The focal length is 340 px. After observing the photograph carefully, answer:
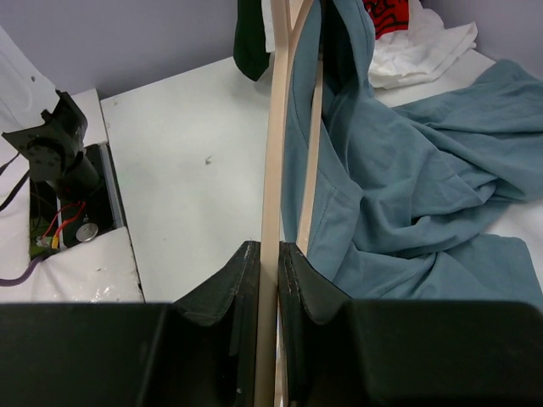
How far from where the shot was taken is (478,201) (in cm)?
38.5

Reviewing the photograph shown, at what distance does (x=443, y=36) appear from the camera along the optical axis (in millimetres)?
649

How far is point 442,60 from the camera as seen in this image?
2.030 ft

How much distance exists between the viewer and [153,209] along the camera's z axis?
0.48 m

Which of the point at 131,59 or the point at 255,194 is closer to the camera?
the point at 255,194

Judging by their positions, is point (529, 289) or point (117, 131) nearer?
point (529, 289)

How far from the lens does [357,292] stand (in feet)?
1.14

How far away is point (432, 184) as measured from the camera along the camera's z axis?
15.72 inches

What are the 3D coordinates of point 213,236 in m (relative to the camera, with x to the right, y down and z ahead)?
(-0.072, 0.044, 0.436)

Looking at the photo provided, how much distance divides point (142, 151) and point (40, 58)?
0.921ft

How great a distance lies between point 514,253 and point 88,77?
76.1 centimetres

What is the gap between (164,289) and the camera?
0.40 m

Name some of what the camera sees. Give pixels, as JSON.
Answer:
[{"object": "hanger", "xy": [273, 127]}]

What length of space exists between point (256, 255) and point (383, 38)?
2.210 ft

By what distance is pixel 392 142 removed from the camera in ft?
1.27

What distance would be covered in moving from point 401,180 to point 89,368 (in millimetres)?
388

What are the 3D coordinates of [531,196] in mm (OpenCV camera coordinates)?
(318, -7, 400)

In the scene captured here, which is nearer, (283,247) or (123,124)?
(283,247)
